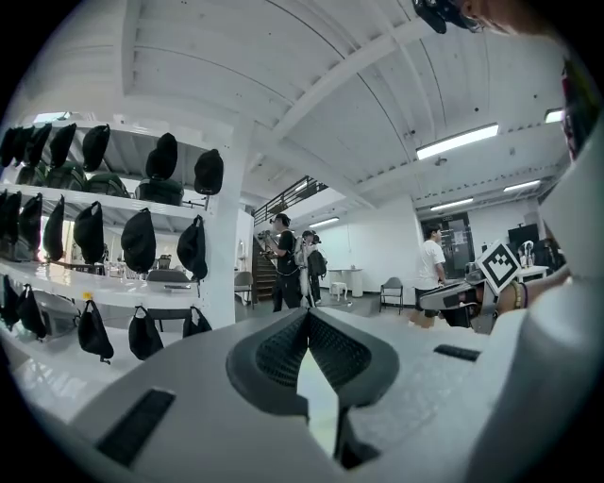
What distance separates the point at (x=200, y=203) from the camera? -> 1.14 metres.
I want to know how far the point at (x=382, y=174) is from the camera. -> 2.44 metres.
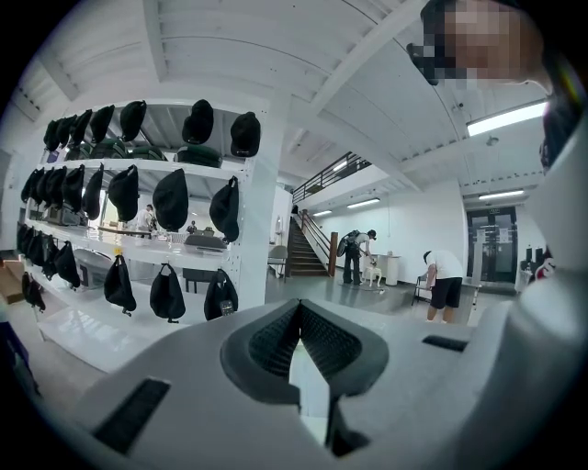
What distance separates the point at (x=364, y=170) from the camera? -> 2.91 metres.
I want to know how far the point at (x=294, y=262) is from the camera. -> 3.61 metres.
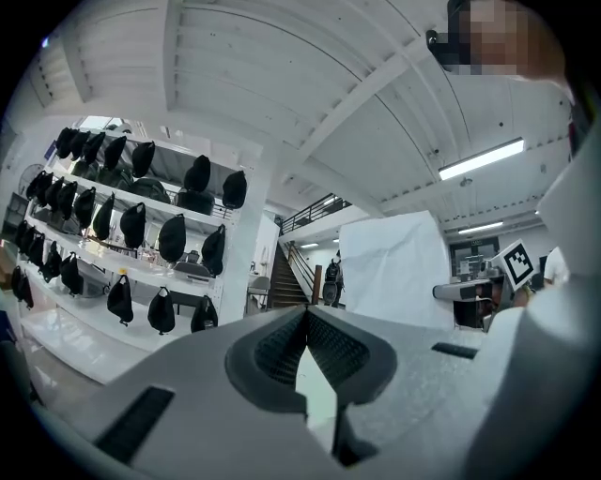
What distance separates the point at (x=364, y=170) from the camera? -> 2.00 metres.
I want to know how far the point at (x=239, y=291) is from the camera. -> 1.18 metres.
